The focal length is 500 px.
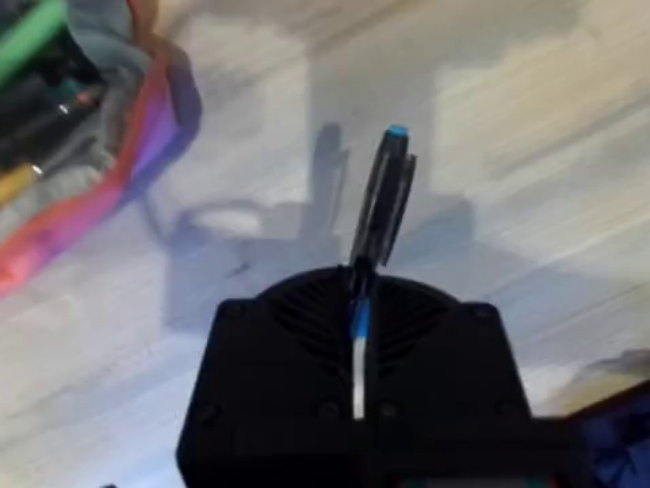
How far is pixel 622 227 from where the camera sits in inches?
10.12

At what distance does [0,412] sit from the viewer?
0.28 meters

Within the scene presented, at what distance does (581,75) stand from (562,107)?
0.055 feet

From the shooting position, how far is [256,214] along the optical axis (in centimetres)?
24.8

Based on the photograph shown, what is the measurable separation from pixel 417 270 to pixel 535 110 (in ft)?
0.32

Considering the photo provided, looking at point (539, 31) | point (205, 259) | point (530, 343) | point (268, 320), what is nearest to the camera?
point (268, 320)

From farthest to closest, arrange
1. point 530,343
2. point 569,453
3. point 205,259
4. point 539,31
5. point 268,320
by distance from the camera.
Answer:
point 530,343, point 205,259, point 539,31, point 268,320, point 569,453

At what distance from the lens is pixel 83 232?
0.18m

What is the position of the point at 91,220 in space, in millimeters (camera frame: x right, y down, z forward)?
(-79, -8, 173)

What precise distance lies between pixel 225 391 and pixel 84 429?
19.8cm

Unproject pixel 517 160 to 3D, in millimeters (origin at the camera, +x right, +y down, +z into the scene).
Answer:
(97, -42, 243)

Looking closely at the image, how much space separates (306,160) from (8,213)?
0.400ft

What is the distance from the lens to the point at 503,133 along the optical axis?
0.780 feet

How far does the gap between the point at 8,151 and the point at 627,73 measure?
0.28 metres

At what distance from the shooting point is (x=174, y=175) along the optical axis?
240 mm

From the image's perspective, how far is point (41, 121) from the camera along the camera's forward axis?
200 millimetres

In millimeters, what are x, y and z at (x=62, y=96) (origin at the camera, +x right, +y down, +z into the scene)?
(-101, -57, 196)

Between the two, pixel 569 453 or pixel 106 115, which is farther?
pixel 106 115

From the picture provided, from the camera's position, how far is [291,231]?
0.25 meters

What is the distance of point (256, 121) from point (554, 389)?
229mm

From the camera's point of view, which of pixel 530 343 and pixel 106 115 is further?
pixel 530 343

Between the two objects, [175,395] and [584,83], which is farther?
[175,395]

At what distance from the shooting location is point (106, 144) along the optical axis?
0.541 feet
